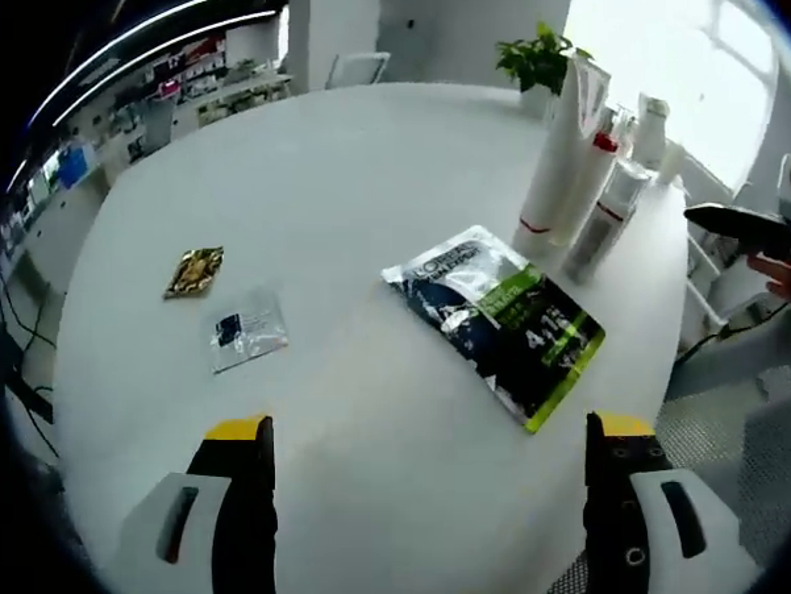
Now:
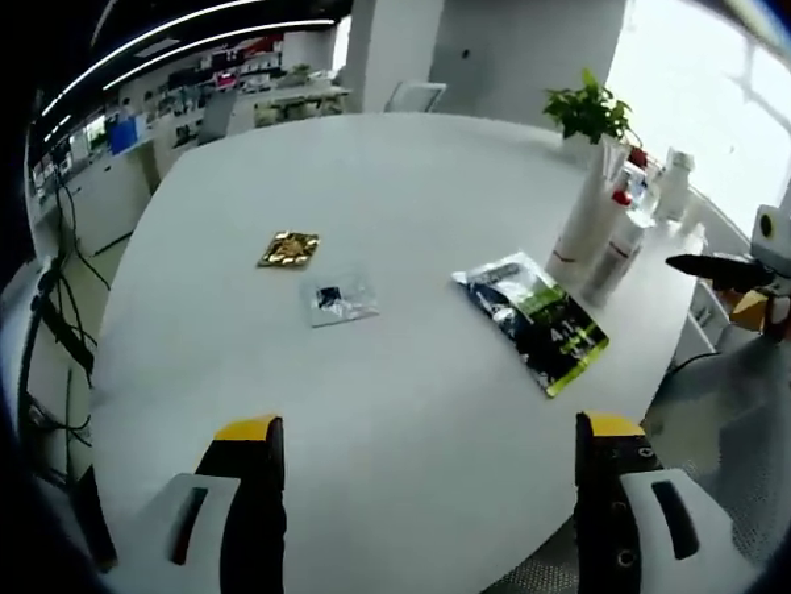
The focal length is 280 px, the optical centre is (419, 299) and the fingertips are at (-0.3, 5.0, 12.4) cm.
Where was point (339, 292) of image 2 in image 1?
[239, 322]
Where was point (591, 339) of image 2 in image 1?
[583, 334]
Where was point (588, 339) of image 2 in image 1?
[579, 335]
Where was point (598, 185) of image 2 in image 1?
[572, 129]
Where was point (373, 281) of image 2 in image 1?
[282, 300]
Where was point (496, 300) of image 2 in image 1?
[446, 301]
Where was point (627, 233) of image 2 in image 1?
[619, 189]
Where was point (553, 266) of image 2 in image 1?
[522, 240]
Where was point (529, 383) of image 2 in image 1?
[498, 417]
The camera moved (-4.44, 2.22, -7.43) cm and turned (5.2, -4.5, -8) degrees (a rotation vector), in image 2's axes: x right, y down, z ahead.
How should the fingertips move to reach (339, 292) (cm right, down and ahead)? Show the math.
Same point in image 1: (239, 322)
Lens distortion: too large to triangulate
Depth ≈ 26.2 cm
Right of the camera ≈ -7.8 cm
Down from the camera ≈ -0.6 cm
Offset = (right, down, depth) - fingertips = (-7.8, -0.6, 26.2) - (-0.3, 5.0, 12.4) = (-7.5, -5.6, 13.8) cm
Between the fingers? no
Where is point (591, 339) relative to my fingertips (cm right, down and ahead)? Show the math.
Same point in image 1: (583, 334)
Lens distortion: large, but it has little effect on this depth
Without the rotation = (583, 334) rotated by (-5.2, 4.5, 8) degrees = (609, 389)
Shift in y = 389 - 339 = 50 px
Pixels from centre = 389 - 299 = 90 px
Depth = (focal length * move down - pixels from centre * move ahead) / shift = (280 * 2.22 - 90 * (-7.43)) / 50 = (621.6 - (-668.7)) / 50 = 1290.3 / 50 = 25.8 cm
Right of the camera ≈ 18.5 cm
Down from the camera ≈ 4.3 cm
Offset = (right, down, depth) - fingertips = (18.5, 4.3, 25.8) - (-0.3, 5.0, 12.4) = (18.8, -0.7, 13.4) cm
Between the fingers? no
